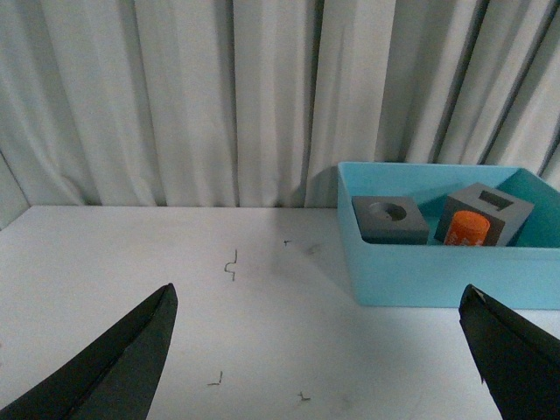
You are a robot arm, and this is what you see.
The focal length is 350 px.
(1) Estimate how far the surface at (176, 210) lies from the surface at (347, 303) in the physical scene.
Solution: around 14.0 in
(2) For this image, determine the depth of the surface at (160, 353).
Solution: around 3.5 in
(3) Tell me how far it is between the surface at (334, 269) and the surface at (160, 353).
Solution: around 17.2 in
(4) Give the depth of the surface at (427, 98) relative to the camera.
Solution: around 21.2 in
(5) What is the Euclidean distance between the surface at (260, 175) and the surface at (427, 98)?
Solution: around 11.6 in
